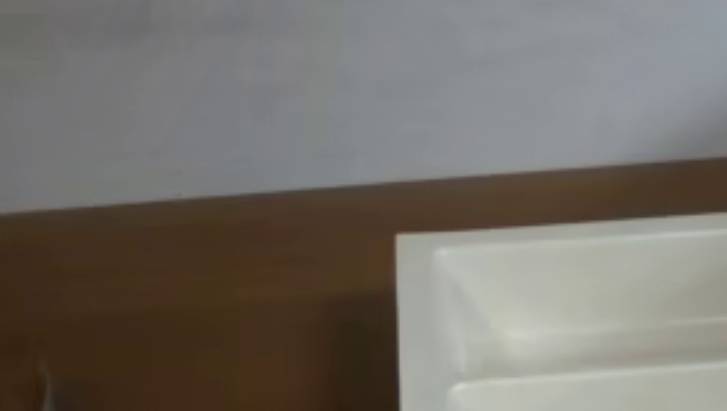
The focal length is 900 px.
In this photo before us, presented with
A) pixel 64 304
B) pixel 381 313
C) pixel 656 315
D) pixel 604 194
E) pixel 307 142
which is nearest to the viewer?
pixel 656 315

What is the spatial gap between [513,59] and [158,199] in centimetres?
26.5

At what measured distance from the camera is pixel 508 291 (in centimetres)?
43.1

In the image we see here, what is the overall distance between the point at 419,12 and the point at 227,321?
0.24 meters

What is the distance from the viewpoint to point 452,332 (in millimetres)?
398

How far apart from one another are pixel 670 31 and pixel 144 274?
0.37m

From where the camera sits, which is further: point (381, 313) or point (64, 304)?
point (64, 304)

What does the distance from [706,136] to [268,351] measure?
1.164 ft

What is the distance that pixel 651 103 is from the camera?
0.61 metres

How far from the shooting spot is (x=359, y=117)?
2.036 feet

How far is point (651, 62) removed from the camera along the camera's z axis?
603 millimetres

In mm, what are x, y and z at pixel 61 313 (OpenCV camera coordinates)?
(-170, 61, 510)

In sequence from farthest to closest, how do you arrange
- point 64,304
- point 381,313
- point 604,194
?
point 604,194, point 64,304, point 381,313

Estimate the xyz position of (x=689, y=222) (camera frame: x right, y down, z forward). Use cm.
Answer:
(16.0, 0.8, 43.3)

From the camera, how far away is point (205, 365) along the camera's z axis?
44.6cm

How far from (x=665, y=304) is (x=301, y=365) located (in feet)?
0.60

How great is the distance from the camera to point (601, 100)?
614mm

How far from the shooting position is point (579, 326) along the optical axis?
1.437 ft

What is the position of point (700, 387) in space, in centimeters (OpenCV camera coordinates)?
(12.8, 6.9, 32.9)

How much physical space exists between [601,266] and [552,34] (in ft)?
0.72

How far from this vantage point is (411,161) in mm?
632

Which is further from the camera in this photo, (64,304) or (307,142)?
(307,142)
